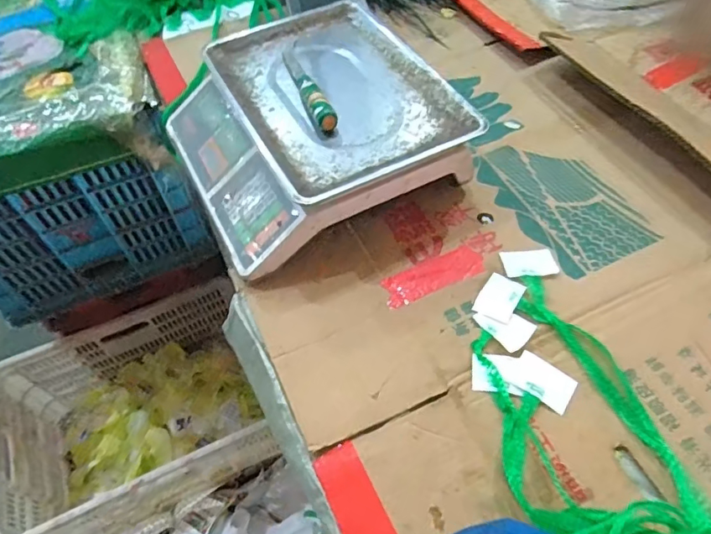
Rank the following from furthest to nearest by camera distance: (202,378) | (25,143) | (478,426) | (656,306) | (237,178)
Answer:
(202,378) > (25,143) > (237,178) > (656,306) > (478,426)

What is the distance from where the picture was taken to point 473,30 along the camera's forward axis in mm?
852

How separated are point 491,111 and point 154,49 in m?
0.59

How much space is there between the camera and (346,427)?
18.54 inches

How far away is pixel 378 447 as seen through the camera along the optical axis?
465 mm

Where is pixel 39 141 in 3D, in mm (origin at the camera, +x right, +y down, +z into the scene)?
(-482, -191, 759)

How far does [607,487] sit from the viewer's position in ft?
1.46

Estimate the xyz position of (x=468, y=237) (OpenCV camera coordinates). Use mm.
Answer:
(137, -36, 604)

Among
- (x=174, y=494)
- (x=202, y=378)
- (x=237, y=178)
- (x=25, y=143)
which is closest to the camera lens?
(x=237, y=178)

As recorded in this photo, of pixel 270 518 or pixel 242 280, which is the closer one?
pixel 242 280

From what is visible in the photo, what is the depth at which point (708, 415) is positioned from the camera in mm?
476

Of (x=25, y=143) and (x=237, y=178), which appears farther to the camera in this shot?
(x=25, y=143)

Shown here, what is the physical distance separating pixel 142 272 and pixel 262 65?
24.37 inches

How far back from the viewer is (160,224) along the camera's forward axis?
3.348ft

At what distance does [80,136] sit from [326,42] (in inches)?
16.17

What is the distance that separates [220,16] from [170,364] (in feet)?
2.84

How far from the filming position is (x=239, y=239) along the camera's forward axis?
1.901 ft

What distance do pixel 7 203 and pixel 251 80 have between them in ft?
1.59

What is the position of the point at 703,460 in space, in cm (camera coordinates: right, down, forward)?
(31.8, 17.6, 45.4)

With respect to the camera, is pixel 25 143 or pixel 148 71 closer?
pixel 25 143

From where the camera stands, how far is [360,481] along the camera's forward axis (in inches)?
17.56

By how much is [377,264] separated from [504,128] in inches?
11.80

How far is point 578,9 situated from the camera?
84.2 centimetres
